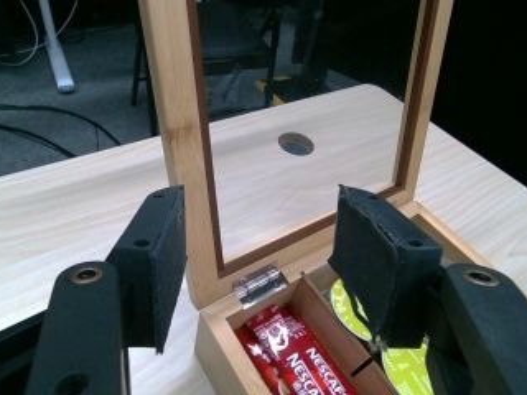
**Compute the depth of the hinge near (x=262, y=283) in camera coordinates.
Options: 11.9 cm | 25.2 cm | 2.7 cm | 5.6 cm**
25.2 cm

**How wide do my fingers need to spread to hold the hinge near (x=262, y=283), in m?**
0.019 m

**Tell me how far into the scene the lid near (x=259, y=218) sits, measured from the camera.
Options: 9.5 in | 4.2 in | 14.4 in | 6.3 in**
9.5 in

